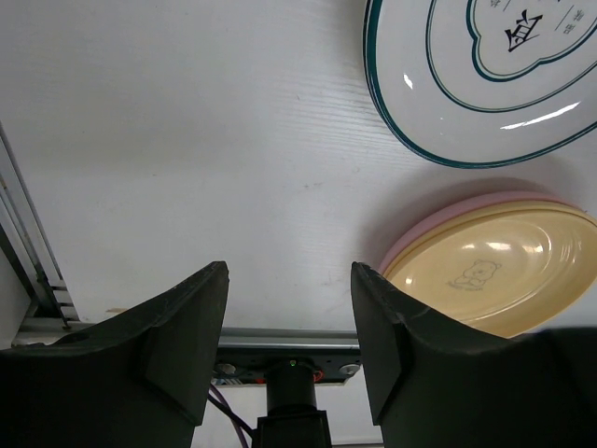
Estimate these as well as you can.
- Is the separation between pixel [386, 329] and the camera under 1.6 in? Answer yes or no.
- No
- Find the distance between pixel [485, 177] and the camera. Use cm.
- About 28.8 cm from the camera.
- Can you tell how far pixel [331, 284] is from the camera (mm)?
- 373 mm.
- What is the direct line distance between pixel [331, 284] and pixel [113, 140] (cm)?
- 23.5 cm or so.
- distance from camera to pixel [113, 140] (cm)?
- Somewhere near 23.7 cm.
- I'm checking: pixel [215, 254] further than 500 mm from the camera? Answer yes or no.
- No
